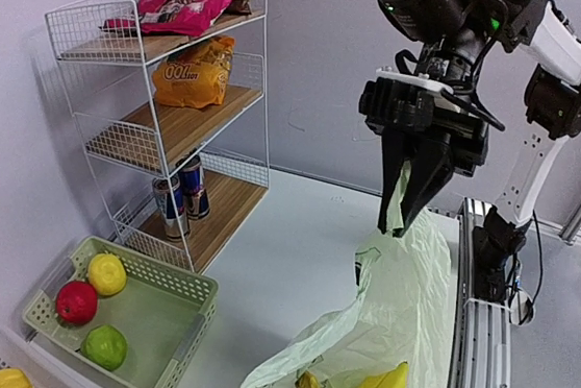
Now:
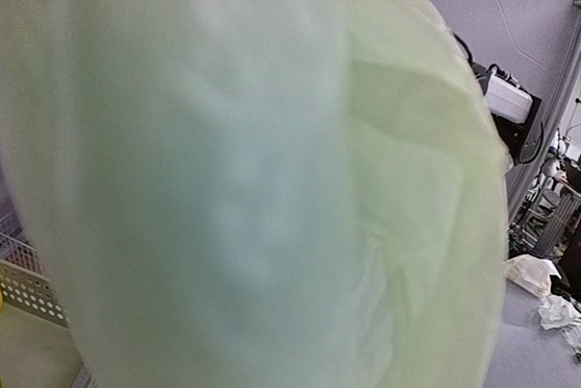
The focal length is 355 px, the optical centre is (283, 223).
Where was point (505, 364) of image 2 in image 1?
[565, 349]
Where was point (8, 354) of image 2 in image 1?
[132, 319]
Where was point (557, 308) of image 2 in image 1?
out of view
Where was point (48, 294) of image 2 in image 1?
[163, 271]
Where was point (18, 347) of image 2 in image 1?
[139, 314]
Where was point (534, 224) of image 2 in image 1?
out of view
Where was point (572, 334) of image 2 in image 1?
out of view
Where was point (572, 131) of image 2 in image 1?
out of view
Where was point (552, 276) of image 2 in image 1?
out of view
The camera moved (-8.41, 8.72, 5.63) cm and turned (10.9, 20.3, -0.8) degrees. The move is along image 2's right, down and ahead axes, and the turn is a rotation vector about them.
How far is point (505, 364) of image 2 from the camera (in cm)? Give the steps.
In image 1: (565, 349)
Lens distortion: too large to triangulate
Depth by eye ≈ 55.1 cm
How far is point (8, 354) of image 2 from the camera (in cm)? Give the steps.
In image 1: (132, 319)
Lens distortion: too large to triangulate
Depth by eye ≈ 34.7 cm
